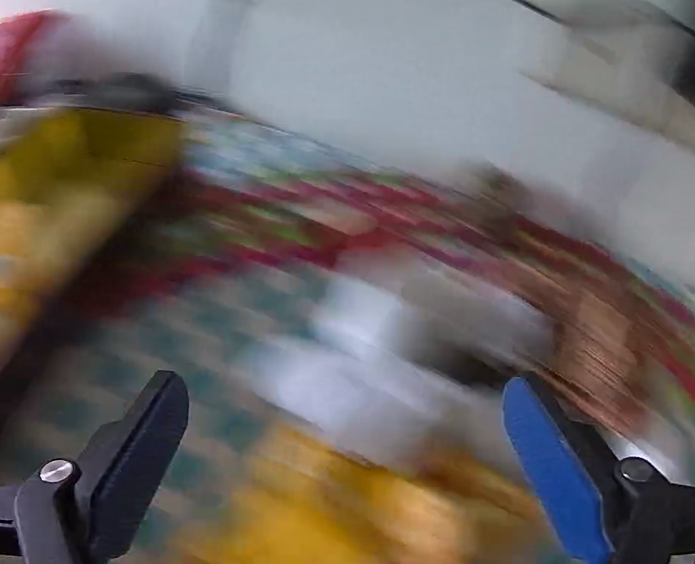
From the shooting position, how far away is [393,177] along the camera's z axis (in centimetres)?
39.0

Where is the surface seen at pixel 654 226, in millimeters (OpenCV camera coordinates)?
(262, -43, 322)

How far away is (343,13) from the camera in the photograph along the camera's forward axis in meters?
0.335

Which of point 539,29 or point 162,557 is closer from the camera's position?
point 162,557

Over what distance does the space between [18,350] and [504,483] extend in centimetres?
26.6

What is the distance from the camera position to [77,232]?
21.6 centimetres

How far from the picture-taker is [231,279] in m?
0.281

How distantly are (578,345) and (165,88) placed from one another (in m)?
0.462

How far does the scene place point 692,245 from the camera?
31.1 cm

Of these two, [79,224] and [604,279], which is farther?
[604,279]

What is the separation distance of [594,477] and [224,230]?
0.945 feet

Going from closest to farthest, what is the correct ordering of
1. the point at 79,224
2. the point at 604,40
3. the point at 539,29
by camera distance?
the point at 79,224, the point at 604,40, the point at 539,29

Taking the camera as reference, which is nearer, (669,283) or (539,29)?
(539,29)

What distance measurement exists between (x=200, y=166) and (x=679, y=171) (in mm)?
403

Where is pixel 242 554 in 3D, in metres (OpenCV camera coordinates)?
(-0.038, 0.101, 0.142)

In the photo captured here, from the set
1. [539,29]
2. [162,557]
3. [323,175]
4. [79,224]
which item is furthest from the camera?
[323,175]

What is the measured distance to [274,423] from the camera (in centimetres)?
21.5

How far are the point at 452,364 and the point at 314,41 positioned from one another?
0.996 feet

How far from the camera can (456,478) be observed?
6.82 inches

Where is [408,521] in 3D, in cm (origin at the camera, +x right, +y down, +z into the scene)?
(2.2, 8.7, 14.8)

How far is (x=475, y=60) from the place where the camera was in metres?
0.314

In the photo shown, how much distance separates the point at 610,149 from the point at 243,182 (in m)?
0.300

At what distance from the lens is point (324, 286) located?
0.286 metres
